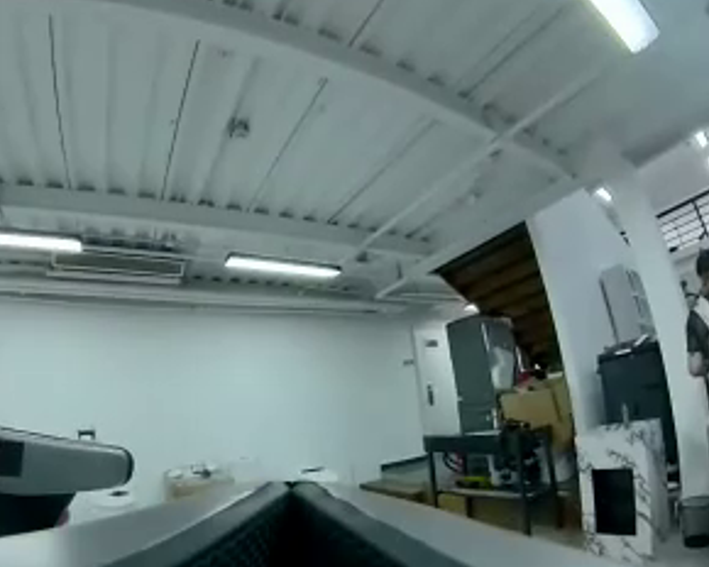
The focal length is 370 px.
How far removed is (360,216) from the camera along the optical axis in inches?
136.70

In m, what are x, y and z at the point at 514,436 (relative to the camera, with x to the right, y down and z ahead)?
(1.212, 1.111, 2.572)

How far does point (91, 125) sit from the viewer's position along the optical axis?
5.952 feet

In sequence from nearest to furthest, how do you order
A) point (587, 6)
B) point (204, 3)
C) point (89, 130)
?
point (204, 3), point (587, 6), point (89, 130)

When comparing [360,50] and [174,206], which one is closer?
[360,50]

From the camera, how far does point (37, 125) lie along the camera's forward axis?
1.67 metres

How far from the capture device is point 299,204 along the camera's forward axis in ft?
10.20

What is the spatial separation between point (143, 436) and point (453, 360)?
3459 millimetres

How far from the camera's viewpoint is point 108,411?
3152 mm

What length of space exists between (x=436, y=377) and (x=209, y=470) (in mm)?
3505

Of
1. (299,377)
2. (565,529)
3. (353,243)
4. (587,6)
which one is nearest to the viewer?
(587,6)

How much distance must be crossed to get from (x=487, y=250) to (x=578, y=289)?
1126 millimetres

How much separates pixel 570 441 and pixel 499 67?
111.65 inches

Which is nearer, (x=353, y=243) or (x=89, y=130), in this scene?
(x=89, y=130)

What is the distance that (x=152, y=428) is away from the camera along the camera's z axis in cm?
333.8

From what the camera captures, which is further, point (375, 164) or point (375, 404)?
point (375, 404)

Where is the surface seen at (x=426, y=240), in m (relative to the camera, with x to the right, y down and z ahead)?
(0.814, -0.481, 4.177)

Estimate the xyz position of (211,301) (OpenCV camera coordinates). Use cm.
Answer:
(-158.0, 19.8, 388.3)

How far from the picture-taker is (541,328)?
15.411ft

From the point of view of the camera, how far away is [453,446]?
2.98 meters

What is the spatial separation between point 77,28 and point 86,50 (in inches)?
5.28

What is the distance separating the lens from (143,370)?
137.12 inches

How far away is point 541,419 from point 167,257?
143.34 inches
